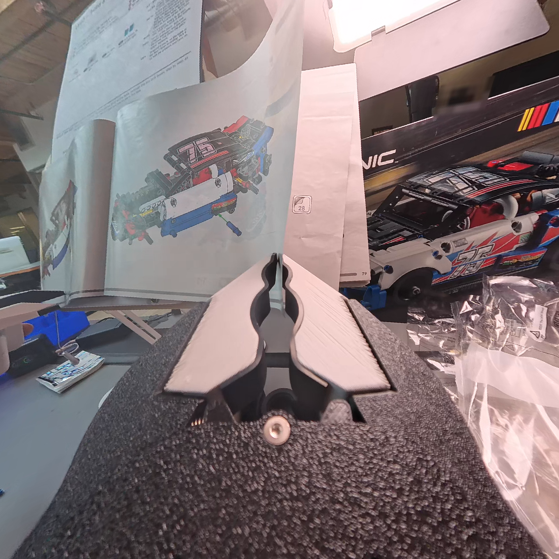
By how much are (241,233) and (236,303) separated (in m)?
0.091

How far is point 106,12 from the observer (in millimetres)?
324

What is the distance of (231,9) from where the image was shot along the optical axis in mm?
2184

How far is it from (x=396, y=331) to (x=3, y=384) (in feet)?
2.468

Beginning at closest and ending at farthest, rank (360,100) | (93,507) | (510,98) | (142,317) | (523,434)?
1. (93,507)
2. (523,434)
3. (510,98)
4. (360,100)
5. (142,317)

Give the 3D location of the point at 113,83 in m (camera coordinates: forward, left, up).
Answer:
(0.290, 0.205, 0.242)

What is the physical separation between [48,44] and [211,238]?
527.9cm

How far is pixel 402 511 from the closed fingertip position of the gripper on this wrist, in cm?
12.6

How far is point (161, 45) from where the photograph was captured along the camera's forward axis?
0.255 meters

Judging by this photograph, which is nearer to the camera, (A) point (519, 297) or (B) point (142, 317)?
(A) point (519, 297)

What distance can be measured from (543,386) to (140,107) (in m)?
0.424

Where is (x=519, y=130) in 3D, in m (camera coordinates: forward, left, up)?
(0.216, -0.221, 0.137)

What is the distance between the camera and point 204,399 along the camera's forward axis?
6.2cm

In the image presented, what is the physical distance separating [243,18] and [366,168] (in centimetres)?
304.7

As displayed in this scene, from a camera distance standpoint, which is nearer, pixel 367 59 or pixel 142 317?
pixel 367 59

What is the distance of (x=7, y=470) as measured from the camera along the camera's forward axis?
0.281m

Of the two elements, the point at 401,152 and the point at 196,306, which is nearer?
the point at 196,306

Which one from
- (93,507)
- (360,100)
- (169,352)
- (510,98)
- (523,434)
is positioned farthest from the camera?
(360,100)

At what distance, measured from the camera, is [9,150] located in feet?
14.652

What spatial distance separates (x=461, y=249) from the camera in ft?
0.910

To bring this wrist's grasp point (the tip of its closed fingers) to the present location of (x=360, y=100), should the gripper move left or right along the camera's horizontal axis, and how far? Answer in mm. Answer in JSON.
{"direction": "right", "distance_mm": 97}

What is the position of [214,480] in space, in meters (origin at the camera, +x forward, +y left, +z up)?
(0.044, 0.012, -0.038)

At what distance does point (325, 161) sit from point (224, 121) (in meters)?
0.090

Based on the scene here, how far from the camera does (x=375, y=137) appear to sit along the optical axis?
0.882ft

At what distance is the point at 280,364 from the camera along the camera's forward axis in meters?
0.337

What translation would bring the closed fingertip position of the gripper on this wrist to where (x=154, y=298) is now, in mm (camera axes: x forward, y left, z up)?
(75, 122, -33)

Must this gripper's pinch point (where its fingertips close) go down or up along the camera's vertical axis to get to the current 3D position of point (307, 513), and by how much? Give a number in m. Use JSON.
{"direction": "down", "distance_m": 0.055}
